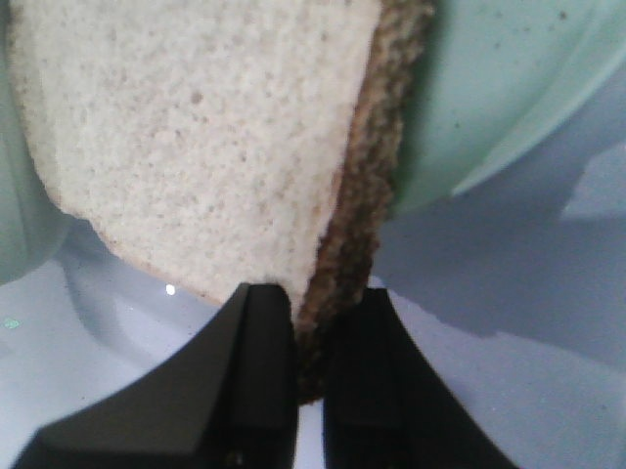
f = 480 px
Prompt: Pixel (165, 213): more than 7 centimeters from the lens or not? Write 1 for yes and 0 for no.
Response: 1

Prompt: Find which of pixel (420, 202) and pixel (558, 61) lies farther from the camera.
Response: pixel (420, 202)

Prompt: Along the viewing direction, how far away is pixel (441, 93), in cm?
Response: 10.9 centimeters

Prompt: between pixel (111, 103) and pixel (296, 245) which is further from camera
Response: pixel (111, 103)

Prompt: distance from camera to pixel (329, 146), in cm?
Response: 9.4 centimeters

